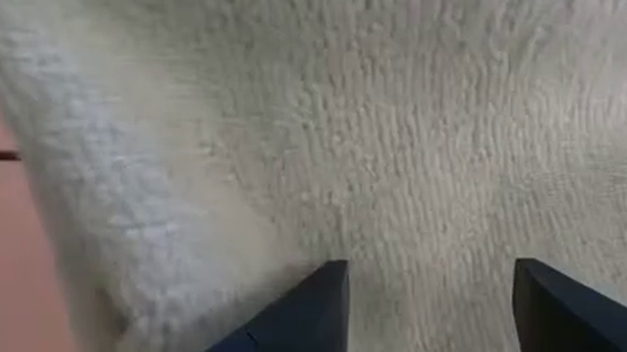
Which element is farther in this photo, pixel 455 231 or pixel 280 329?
pixel 455 231

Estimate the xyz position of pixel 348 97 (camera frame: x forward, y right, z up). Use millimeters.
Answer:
(118, 8, 17)

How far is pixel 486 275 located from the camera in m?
0.13

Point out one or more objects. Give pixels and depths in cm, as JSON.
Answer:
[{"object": "fuzzy pale towel", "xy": [410, 109], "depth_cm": 12.3}]

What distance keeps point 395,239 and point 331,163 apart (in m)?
0.02

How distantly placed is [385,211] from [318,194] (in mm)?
16

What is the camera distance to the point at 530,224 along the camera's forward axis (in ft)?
0.45

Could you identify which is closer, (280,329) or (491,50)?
(280,329)

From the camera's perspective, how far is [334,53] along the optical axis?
0.11m

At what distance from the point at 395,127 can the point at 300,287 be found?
0.05 m

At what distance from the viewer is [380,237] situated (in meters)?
0.12

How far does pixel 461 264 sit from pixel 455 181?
21 millimetres

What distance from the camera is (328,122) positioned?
119mm

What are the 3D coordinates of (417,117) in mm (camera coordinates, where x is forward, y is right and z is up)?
(124, 25, 14)

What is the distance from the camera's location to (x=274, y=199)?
12.1 centimetres

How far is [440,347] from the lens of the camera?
12.6cm

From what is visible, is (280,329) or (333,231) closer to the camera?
(280,329)

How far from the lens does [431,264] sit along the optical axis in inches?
4.98
